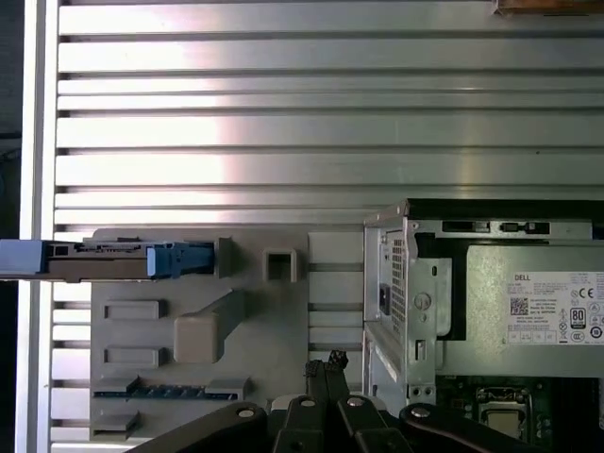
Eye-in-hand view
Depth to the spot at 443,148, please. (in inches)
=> 14.8
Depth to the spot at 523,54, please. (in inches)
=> 14.8
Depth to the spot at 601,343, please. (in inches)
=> 8.4
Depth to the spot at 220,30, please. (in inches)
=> 15.1
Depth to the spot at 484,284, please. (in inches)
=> 8.5
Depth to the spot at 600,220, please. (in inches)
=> 8.1
